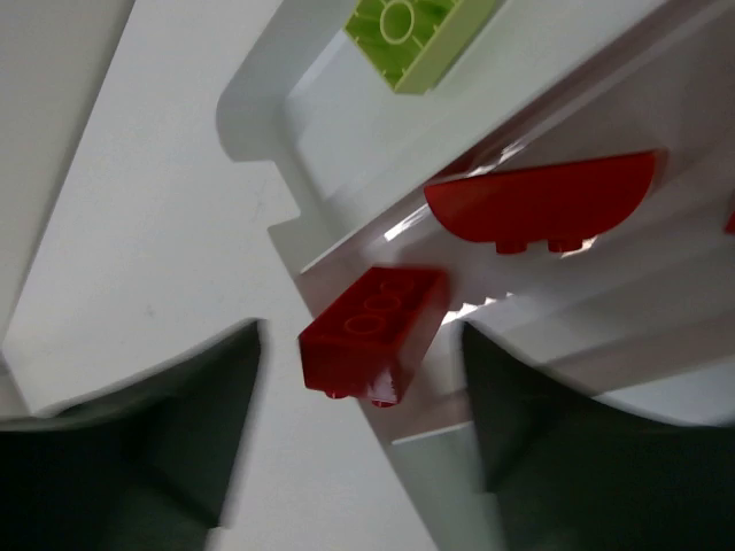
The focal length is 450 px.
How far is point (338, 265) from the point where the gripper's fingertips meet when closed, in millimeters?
58

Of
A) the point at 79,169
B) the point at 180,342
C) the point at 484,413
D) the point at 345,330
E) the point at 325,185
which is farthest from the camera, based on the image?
the point at 79,169

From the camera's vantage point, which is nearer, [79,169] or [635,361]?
[635,361]

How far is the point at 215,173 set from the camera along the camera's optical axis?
0.260 metres

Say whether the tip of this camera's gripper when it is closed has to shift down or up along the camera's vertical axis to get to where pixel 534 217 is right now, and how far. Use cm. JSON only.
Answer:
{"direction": "up", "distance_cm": 3.4}

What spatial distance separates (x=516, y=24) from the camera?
142mm

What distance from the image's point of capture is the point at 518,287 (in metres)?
0.165

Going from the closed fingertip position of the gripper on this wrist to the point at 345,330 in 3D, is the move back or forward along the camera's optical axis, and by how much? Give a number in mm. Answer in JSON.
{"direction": "back", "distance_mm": 23}

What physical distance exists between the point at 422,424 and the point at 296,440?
13.0 centimetres

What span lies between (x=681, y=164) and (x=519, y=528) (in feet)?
0.353

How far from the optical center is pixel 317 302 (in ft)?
0.618

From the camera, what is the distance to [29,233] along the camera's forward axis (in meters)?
0.461

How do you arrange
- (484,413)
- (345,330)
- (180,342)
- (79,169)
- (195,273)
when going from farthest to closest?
(79,169) > (180,342) > (195,273) > (345,330) > (484,413)

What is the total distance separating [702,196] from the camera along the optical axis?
125mm

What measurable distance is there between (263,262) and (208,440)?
0.548 feet

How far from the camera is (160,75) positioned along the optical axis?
26.7cm

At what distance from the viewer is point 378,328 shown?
125 mm

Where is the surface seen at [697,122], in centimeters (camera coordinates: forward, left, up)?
(12.1, -8.7, 4.1)

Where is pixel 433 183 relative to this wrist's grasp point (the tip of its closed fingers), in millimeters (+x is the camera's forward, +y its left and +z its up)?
(1, -24, 49)

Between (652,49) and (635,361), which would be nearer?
(652,49)

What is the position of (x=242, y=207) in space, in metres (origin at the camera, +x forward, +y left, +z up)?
(0.253, 0.076, 0.037)

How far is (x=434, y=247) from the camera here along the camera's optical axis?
0.597 ft

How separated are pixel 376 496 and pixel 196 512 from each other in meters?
0.183

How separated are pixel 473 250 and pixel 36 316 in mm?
606

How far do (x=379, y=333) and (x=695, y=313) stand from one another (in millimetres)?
95

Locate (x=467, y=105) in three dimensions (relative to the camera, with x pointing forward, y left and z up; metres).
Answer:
(0.159, -0.032, 0.059)

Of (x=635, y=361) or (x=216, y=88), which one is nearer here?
(x=635, y=361)
